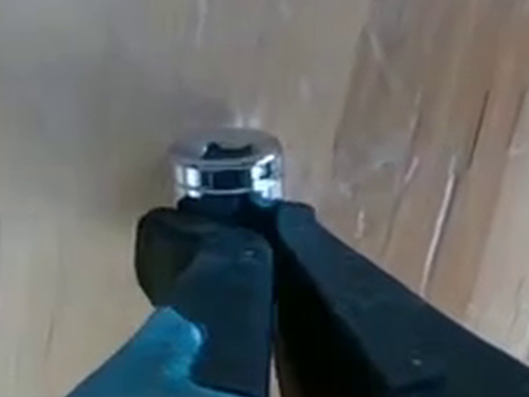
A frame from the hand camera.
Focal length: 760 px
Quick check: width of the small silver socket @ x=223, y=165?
0.6 inches
